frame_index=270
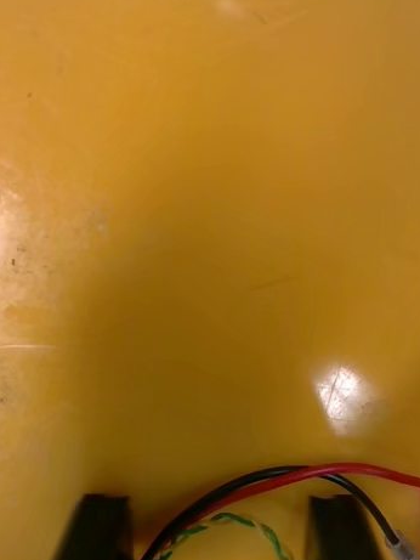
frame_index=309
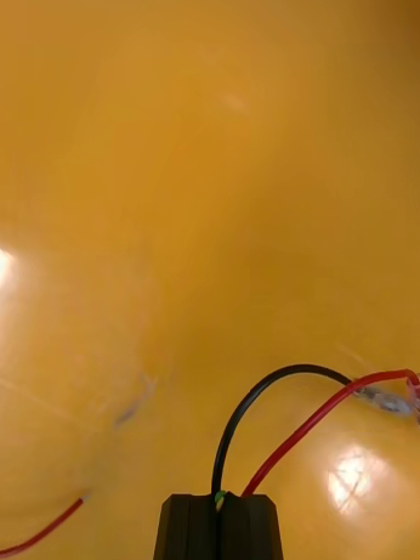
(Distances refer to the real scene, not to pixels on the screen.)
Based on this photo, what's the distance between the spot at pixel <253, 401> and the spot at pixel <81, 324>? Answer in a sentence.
It's about 5.1 centimeters.
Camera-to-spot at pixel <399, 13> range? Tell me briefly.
10.7 centimeters or so.
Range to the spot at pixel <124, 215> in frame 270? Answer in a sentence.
It's 7.5 centimeters away.
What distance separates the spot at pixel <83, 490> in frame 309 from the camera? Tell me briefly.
Roughly 14.2 centimeters from the viewpoint.
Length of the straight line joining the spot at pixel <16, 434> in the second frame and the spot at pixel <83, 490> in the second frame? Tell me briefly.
Close to 2.6 centimeters.
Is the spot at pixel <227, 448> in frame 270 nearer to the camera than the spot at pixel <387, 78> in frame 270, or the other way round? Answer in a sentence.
That would be the spot at pixel <387, 78> in frame 270.
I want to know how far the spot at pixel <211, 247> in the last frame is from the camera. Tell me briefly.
Close to 12.1 centimeters.
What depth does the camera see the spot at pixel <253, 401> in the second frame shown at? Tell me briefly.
Roughly 13.4 centimeters.
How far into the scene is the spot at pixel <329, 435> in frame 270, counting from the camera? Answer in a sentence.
It's roughly 9.7 centimeters from the lens.
